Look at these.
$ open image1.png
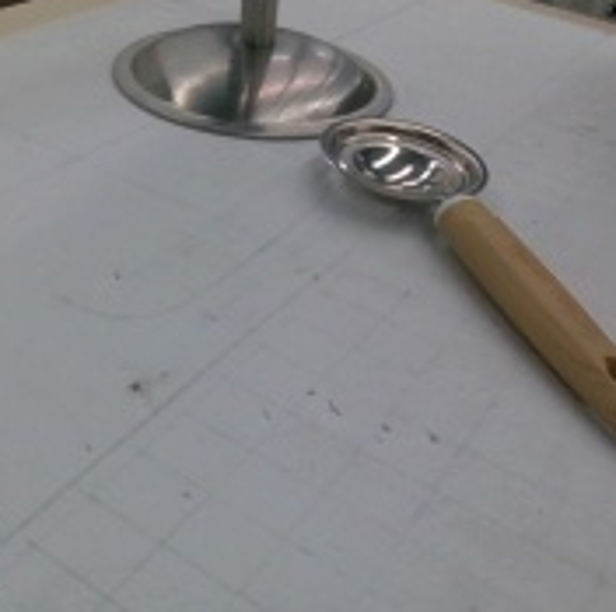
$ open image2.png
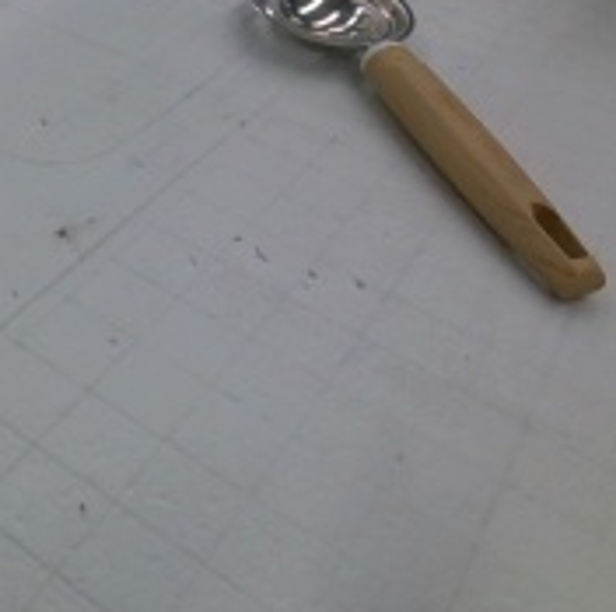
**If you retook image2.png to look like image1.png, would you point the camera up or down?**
Up.

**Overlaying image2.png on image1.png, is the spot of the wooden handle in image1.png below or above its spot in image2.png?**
Below.

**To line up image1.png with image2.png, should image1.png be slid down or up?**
Up.

